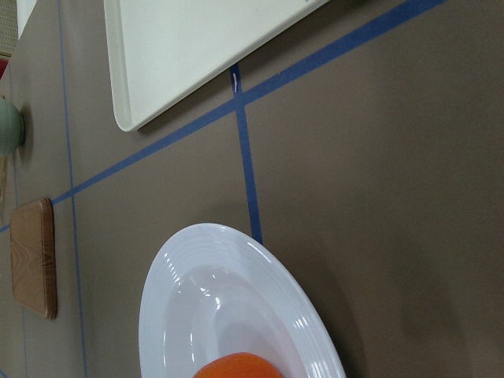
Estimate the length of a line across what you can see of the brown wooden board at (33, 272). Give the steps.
Actual span ≈ 20.5 cm
Opposite edges: (30, 203), (35, 311)
Span in the image = √((35 - 30)² + (311 - 203)²) = 108 px
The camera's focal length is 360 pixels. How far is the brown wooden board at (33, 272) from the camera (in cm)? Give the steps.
Depth = focal length × actual span / span in the image = 360 × 20.5 / 108 = 68.3 cm
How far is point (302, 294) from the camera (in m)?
0.193
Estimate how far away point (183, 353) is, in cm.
30.4
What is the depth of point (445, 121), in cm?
17.3
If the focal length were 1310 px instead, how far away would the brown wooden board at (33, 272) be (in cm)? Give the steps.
Depth = focal length × actual span / span in the image = 1310 × 20.5 / 108 = 248.7 cm
